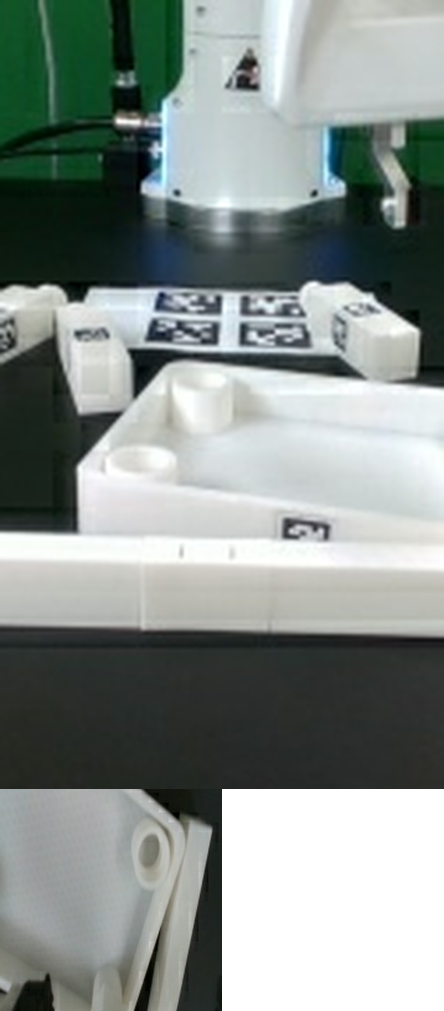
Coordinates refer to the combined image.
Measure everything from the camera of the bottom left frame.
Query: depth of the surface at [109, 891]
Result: I'd estimate 0.211 m.
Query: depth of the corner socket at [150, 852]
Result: I'd estimate 0.200 m.
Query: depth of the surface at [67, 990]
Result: I'd estimate 0.231 m.
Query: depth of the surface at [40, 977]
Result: I'd estimate 0.225 m.
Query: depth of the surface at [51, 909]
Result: I'd estimate 0.215 m.
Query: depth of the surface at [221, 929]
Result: I'd estimate 0.221 m.
